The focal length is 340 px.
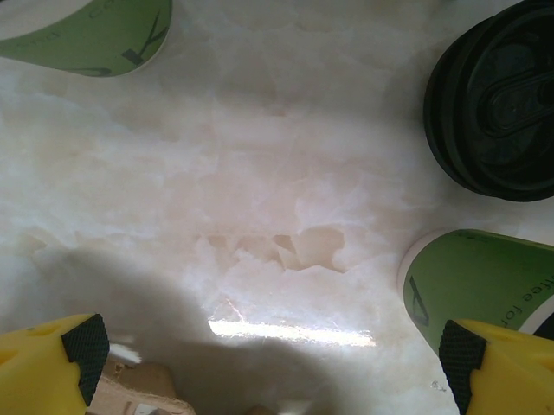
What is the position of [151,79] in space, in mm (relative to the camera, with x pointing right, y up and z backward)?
(-59, 65, -168)

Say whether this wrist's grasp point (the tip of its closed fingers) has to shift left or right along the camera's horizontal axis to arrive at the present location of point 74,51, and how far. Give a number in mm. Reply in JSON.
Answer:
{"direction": "left", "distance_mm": 59}

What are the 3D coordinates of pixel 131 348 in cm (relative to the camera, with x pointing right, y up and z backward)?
(-8.0, -8.0, -19.4)

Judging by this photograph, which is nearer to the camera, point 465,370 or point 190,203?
point 465,370

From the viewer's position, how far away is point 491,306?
126 mm

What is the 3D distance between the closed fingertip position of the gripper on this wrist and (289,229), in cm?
9.9

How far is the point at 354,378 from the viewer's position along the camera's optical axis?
21.2cm

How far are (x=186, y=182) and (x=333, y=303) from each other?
0.109m

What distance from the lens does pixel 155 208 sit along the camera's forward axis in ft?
0.593

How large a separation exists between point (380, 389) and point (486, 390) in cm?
15.9

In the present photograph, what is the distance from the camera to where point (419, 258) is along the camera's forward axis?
187 millimetres

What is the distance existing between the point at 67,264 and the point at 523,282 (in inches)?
8.24

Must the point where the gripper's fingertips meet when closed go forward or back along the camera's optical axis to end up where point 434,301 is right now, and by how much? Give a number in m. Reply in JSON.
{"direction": "forward", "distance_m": 0.068}

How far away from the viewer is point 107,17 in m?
0.090

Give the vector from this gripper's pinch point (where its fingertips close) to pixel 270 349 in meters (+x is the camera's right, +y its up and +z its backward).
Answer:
(-0.001, -0.049, -0.109)

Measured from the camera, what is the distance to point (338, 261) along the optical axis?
19.6 centimetres

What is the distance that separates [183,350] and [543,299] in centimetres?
17.3

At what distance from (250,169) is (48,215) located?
4.25 inches

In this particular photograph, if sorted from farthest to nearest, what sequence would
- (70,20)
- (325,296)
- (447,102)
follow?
(325,296), (447,102), (70,20)

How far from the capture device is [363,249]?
0.644 feet

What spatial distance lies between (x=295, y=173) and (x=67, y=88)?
12.1 cm

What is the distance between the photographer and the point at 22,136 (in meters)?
0.168

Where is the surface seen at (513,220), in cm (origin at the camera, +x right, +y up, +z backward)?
(14.5, -0.6, -20.2)

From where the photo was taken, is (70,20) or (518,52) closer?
(70,20)

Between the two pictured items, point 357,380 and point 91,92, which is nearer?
point 91,92

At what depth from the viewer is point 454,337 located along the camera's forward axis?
89 mm

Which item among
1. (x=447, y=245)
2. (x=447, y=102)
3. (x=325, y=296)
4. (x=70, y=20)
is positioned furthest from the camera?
(x=325, y=296)
